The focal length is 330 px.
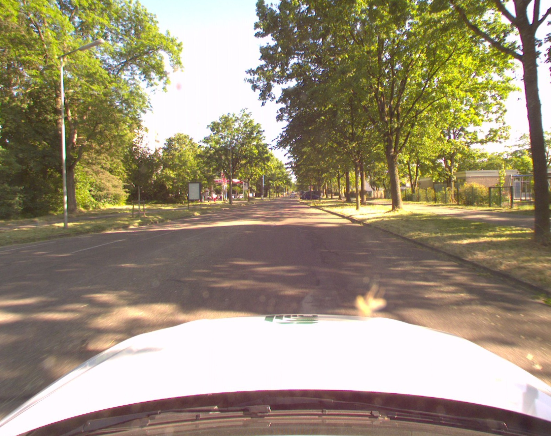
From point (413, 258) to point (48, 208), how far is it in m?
26.7

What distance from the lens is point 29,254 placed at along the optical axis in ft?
33.0

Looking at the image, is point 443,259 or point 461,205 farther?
point 461,205

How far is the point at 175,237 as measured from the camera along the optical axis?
1228cm

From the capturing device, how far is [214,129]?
4734cm

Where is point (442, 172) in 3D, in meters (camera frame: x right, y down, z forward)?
(17.83, -4.82, 33.81)

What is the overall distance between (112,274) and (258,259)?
298cm

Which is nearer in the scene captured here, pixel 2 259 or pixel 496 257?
pixel 496 257

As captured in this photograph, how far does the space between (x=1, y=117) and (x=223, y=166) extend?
90.9ft

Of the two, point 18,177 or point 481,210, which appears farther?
point 18,177

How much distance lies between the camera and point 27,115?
76.8 feet

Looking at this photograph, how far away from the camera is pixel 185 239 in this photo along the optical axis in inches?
447

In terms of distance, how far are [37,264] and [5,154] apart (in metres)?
17.6

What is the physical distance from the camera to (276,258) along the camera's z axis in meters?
7.73

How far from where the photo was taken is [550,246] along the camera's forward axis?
727cm

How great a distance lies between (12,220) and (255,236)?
19539 mm

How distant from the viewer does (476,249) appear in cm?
762

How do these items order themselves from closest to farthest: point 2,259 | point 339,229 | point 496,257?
point 496,257
point 2,259
point 339,229

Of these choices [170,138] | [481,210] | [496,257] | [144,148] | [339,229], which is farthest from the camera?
[170,138]

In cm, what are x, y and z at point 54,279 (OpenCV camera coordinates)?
(-416, 112, 646)

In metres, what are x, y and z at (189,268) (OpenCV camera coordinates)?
(-1.75, 0.99, 6.88)

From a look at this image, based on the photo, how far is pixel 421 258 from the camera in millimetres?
7516

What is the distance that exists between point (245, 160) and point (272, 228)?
37.1 metres
